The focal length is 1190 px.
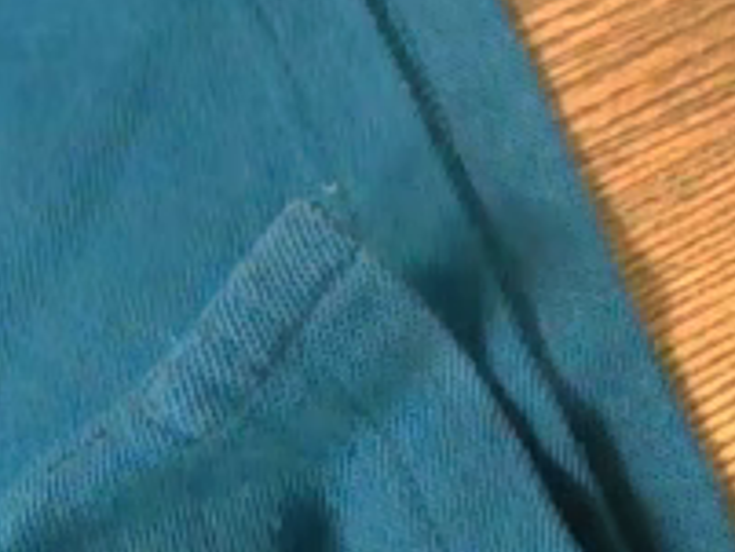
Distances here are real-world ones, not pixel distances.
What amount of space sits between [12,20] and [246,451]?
0.319 feet

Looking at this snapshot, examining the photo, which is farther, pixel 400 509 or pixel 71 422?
pixel 71 422

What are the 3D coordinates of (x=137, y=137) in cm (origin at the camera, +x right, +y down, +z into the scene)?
(-3.8, -2.4, 22.0)

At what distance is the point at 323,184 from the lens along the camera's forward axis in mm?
202

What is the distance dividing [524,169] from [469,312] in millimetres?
24

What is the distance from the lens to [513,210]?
18.7 centimetres

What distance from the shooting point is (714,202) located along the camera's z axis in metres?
0.175

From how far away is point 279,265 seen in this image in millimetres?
200

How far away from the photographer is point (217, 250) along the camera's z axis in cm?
20.7

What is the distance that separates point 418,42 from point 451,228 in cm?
3.4

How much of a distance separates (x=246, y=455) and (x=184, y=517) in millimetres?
14

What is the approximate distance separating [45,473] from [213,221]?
0.050m

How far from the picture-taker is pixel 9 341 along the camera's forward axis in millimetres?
219

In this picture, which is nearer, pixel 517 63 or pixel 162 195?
pixel 517 63

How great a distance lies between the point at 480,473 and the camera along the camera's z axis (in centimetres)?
17.7

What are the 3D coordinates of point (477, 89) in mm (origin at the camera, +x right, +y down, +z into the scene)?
(19, -30, 196)

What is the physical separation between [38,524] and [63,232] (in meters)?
0.051

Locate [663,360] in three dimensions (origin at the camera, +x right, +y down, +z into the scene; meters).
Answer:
(0.044, 0.012, 0.171)

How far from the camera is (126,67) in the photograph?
0.738 feet

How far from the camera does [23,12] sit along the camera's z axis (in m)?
0.237
